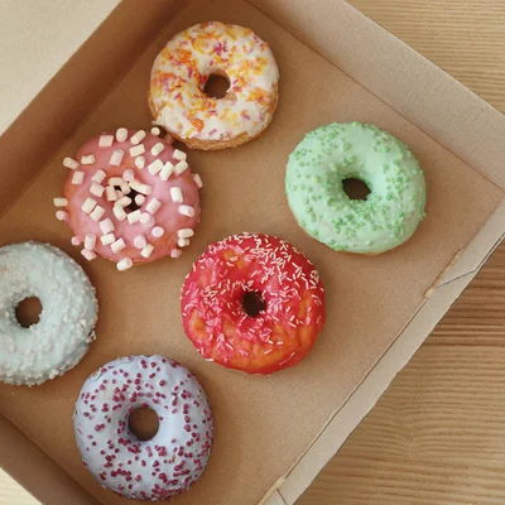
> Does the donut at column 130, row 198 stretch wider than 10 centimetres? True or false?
false
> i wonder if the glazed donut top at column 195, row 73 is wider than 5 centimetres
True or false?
true
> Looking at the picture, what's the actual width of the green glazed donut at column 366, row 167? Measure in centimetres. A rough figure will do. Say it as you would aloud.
nine centimetres
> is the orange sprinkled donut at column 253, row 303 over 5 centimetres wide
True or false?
true
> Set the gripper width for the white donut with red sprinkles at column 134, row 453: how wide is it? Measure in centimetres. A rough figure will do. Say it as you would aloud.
nine centimetres
